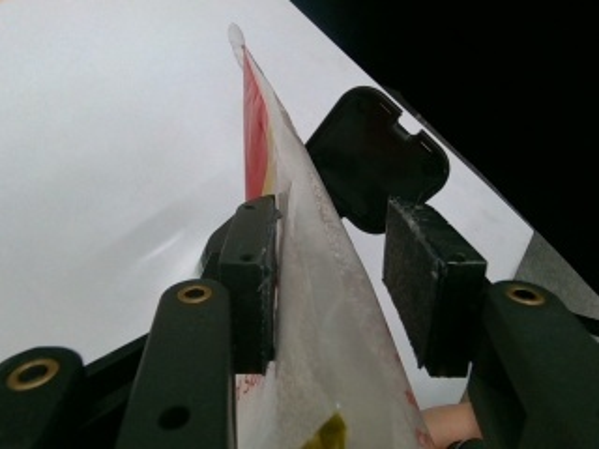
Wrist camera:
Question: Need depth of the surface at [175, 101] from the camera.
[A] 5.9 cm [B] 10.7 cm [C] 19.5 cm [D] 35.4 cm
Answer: D

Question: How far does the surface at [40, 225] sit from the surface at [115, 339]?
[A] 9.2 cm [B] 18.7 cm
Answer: A

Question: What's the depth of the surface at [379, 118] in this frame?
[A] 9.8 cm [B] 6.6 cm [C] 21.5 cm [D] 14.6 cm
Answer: C

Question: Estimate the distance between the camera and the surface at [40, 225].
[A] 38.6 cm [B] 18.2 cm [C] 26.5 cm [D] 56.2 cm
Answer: C

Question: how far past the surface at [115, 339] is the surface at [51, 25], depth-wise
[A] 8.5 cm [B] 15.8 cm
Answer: A

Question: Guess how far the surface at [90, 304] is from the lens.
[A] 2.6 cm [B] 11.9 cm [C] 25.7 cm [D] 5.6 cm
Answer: C

